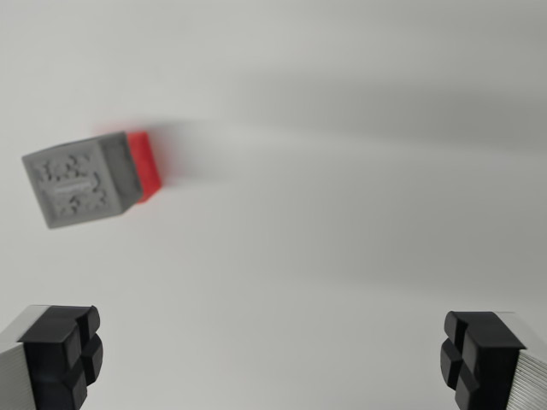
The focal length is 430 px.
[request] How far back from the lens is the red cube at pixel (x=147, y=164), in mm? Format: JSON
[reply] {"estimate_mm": 383}
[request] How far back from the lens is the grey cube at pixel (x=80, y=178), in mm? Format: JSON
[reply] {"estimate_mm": 298}
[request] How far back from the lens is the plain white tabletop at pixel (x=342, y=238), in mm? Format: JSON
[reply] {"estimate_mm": 417}
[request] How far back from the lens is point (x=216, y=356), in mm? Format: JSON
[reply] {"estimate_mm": 453}
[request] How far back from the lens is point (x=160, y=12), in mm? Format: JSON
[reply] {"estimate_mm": 368}
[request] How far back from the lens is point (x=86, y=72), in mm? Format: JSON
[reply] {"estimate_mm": 382}
